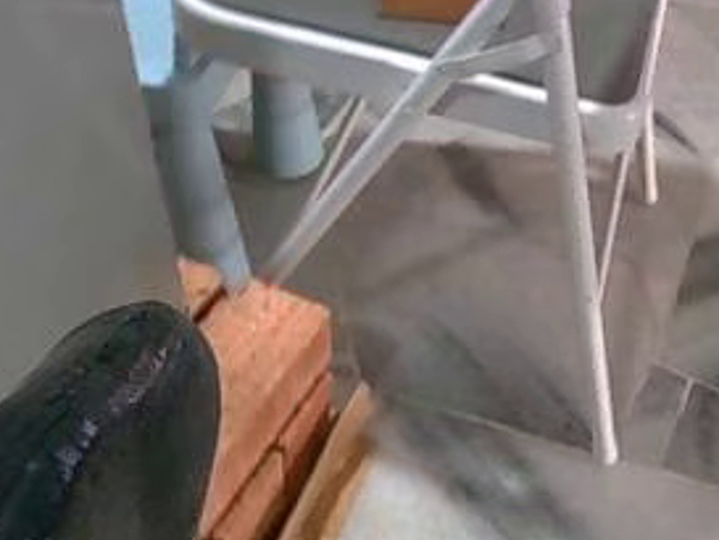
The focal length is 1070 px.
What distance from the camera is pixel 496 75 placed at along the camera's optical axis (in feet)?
2.51

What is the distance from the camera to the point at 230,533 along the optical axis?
0.81 m

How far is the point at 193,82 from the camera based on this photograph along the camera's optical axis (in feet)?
3.08

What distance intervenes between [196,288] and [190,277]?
0.035 feet

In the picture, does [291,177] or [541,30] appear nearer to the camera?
[541,30]

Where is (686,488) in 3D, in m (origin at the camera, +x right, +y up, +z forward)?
(0.309, -0.207, 0.978)

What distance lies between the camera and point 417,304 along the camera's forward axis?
1.15m

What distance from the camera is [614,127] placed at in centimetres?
76.8

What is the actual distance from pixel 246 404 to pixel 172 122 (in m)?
0.29

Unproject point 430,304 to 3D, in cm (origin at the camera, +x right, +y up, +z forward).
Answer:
(7.8, -3.8, 115.1)

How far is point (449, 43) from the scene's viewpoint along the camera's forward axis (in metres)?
0.74

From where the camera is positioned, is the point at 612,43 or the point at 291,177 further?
the point at 291,177

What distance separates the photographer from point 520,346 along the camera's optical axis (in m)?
1.11

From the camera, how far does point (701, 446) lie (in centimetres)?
101.2

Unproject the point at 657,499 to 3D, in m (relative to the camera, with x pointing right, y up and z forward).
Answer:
(0.278, -0.215, 0.969)

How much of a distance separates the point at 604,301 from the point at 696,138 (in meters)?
0.34

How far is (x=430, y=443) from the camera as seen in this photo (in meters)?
1.02

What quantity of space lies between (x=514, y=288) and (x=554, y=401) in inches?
6.39

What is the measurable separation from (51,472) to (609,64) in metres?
0.77

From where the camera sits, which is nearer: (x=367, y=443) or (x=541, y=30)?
(x=541, y=30)

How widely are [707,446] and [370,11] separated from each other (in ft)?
1.74
